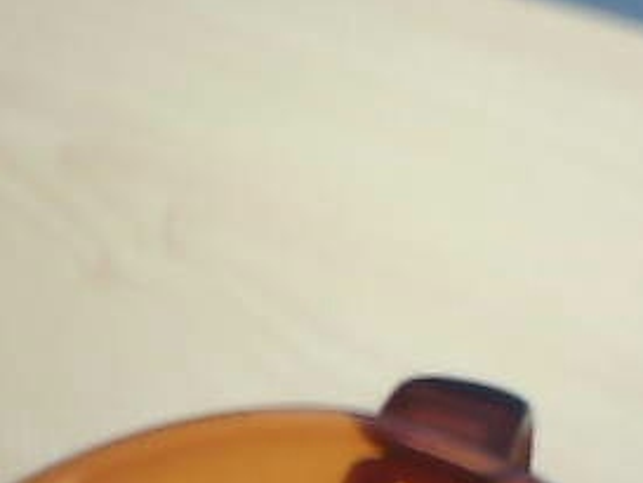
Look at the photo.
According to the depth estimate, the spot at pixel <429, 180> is 36 centimetres from the camera.
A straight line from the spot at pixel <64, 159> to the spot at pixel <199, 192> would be 5 centimetres long.
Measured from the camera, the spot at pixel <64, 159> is 37 centimetres away.
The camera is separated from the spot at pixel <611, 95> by 40 centimetres.
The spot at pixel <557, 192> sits 35 centimetres from the camera.
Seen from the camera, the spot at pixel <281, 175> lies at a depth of 36 centimetres.
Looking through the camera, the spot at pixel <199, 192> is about 36 centimetres away.
